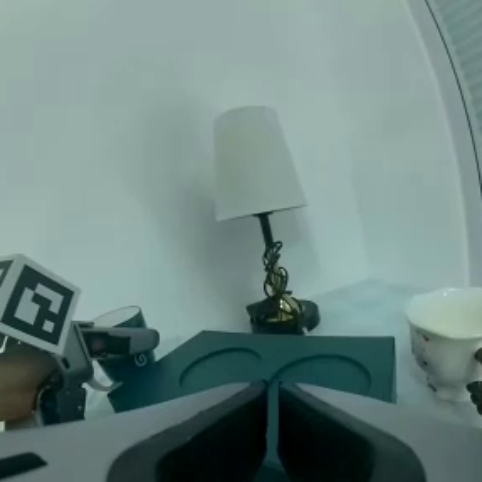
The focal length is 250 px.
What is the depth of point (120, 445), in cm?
5.3
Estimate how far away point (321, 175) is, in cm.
55.8
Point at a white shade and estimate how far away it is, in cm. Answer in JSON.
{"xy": [254, 163], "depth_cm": 36.3}
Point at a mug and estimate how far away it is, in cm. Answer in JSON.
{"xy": [461, 348], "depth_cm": 16.4}
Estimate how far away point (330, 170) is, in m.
0.56
